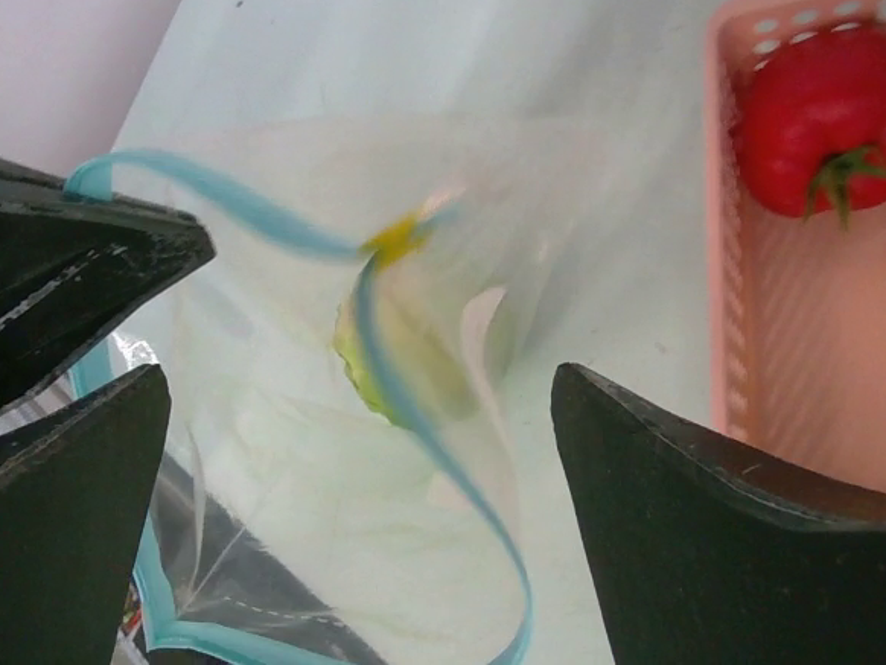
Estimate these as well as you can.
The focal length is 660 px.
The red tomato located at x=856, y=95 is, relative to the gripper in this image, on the right.
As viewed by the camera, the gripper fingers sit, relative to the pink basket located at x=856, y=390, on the left.
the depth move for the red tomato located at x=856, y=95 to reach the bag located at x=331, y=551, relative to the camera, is farther
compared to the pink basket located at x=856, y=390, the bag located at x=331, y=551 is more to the left in this shot.
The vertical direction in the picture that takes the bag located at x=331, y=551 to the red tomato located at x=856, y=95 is up.
